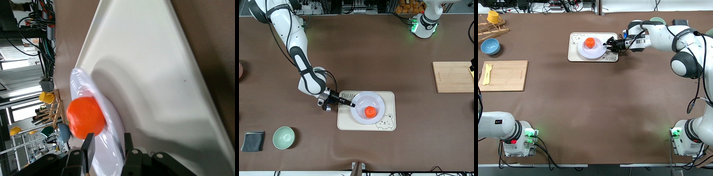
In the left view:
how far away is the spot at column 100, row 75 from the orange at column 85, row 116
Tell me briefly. Just about 76 millimetres.
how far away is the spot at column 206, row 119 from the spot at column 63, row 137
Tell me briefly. Just about 928 millimetres.
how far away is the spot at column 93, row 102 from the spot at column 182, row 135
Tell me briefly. Just about 123 millimetres.
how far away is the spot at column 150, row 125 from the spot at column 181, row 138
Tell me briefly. Just about 38 millimetres.
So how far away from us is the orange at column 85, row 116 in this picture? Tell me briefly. Its depth is about 193 millimetres.
